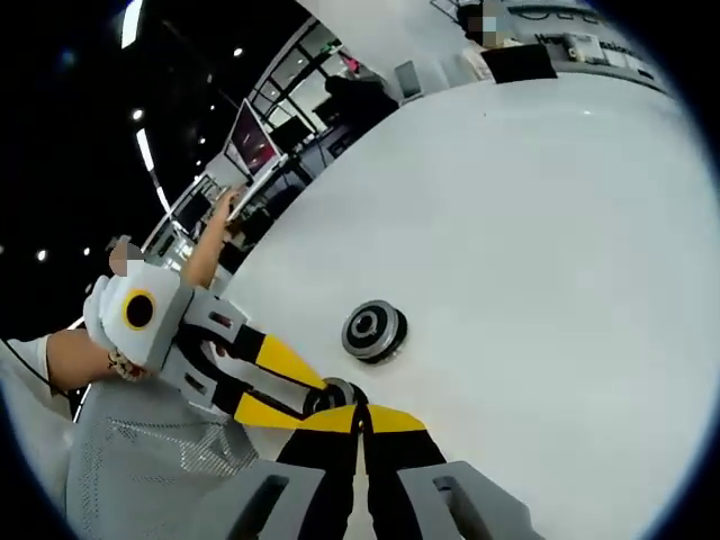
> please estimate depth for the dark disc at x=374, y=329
147 millimetres
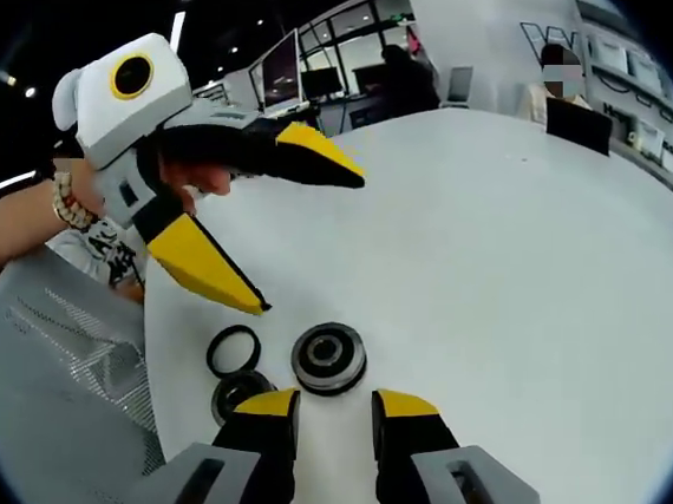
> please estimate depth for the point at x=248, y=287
87 millimetres
